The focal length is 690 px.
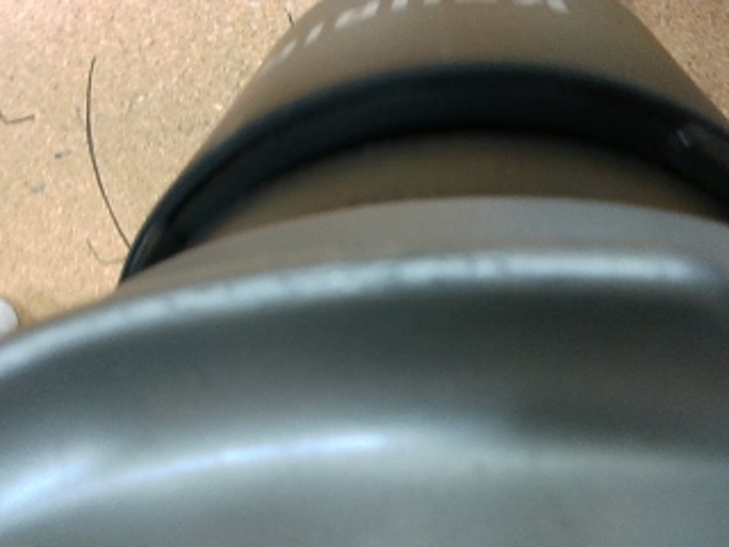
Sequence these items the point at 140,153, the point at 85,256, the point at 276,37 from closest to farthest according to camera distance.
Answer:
the point at 276,37, the point at 140,153, the point at 85,256

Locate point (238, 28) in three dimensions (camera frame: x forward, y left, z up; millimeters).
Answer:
(360, 71, 125)

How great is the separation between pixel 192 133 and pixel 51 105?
8.0 cm

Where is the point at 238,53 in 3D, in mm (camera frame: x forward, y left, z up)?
(367, 73, 115)

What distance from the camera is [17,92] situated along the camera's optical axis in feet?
1.284

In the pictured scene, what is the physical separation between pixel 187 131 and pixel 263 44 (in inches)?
2.69

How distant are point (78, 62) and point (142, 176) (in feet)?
0.229

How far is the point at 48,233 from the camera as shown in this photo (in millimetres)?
442

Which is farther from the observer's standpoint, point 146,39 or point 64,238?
point 64,238

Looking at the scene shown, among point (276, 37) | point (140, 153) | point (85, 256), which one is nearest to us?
point (276, 37)

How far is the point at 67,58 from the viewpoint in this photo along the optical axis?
37.8cm

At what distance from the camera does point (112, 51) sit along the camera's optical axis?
14.70 inches

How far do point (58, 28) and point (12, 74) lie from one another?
4.1 centimetres

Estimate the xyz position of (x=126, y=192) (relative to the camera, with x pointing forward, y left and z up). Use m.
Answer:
(0.419, 0.150, 0.048)

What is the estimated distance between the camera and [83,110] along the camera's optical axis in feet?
1.291

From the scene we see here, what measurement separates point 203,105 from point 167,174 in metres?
0.051

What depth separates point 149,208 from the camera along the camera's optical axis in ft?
1.392

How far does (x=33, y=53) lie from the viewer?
37.8cm

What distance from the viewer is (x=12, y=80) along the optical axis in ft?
1.274

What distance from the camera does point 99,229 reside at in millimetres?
436

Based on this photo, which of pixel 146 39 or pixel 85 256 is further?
pixel 85 256

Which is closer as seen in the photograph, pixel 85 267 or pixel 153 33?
pixel 153 33

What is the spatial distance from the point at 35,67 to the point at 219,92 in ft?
0.334
